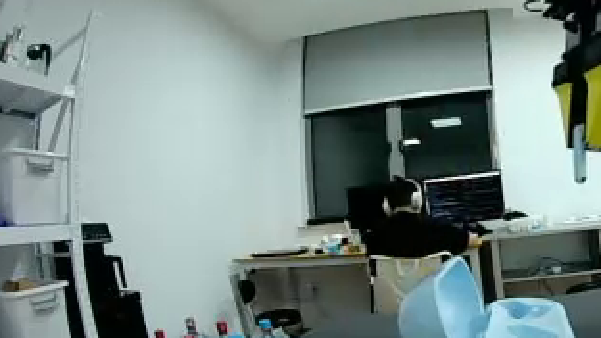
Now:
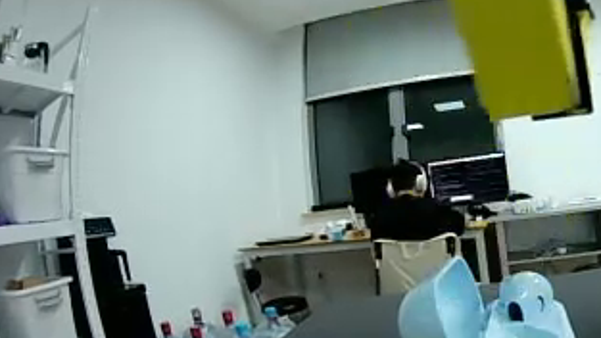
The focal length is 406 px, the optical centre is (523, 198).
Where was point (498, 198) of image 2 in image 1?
[493, 217]
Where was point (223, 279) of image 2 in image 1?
[218, 290]
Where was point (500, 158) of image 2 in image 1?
[495, 176]
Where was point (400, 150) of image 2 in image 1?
[396, 166]
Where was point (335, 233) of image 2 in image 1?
[330, 247]
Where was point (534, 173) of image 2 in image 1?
[529, 192]
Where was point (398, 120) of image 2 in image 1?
[395, 135]
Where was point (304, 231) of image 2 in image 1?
[299, 244]
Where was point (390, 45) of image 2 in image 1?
[389, 60]
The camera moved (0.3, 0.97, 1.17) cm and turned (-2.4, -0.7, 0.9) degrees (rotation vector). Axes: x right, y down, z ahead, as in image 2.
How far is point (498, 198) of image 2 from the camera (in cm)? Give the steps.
In image 1: (493, 217)
Lens distortion: small
Without the rotation = (493, 217) rotated by (2.4, 0.7, -0.9) degrees = (498, 200)
Parallax in y = 200 - 198 = 2 px, too small to triangulate
Depth ≈ 276.4 cm
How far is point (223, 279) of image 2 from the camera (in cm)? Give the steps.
In image 1: (218, 290)
Lens distortion: too large to triangulate
Depth ≈ 195.1 cm
